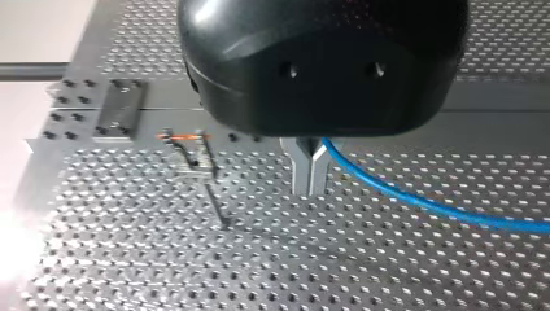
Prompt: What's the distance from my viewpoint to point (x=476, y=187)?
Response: It's roughly 44.7 cm from the lens.

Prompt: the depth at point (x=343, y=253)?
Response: Maybe 41.3 cm.

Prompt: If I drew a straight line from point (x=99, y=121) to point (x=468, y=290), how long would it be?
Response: 47.6 cm or so.

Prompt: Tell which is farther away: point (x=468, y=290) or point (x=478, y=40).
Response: I'd go with point (x=478, y=40).

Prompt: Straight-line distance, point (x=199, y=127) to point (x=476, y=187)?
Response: Best guess: 34.1 cm.

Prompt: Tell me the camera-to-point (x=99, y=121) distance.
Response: About 51.6 cm from the camera.

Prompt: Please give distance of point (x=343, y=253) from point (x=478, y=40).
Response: Roughly 38.2 cm in a straight line.

